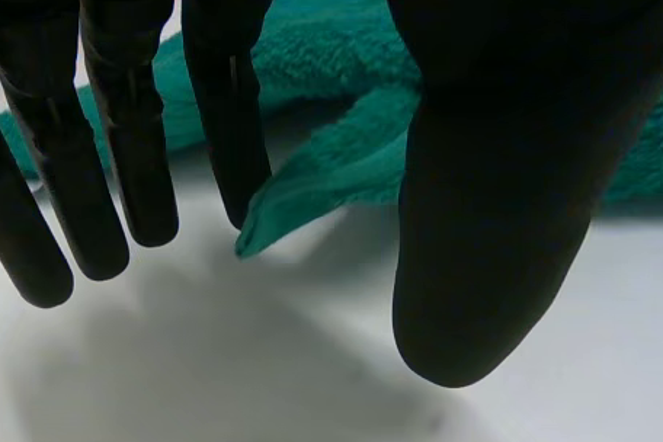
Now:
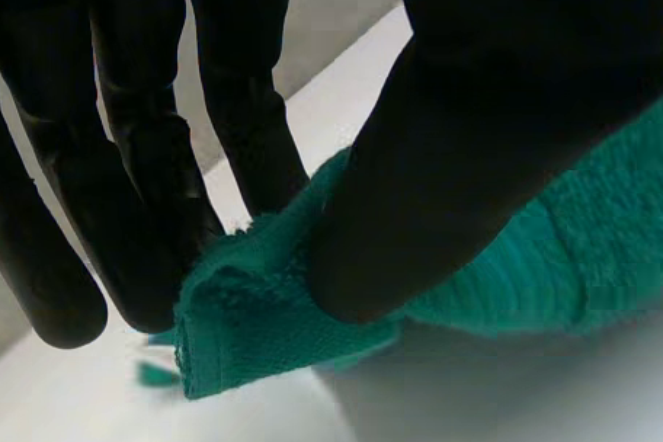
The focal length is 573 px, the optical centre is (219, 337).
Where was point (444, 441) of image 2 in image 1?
[349, 255]
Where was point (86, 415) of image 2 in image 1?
out of view
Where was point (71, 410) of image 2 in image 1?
out of view
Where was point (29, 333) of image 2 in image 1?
out of view
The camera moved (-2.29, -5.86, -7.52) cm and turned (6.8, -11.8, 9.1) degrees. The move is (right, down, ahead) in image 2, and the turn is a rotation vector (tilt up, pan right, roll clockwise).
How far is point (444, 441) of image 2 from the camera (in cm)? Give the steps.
Match in image 1: (349, 255)
Lens distortion: small
Without the rotation = (349, 255) rotated by (-6.8, 11.8, -9.1) degrees = (468, 290)
Disparity in y = 290 - 441 = -151 px
Pixels from centre = 290 - 337 = -47 px
Depth = (focal length * move down - pixels from centre * move ahead) / disparity = (573 * (-5.86) - (-47) * (-7.52)) / (-151) = (-3357.78 - 353.44) / (-151) = -3711.22 / (-151) = 24.6 cm
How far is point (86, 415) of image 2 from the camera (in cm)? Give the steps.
Match in image 1: out of view, so can't triangulate
Depth by eye ≈ 46.3 cm
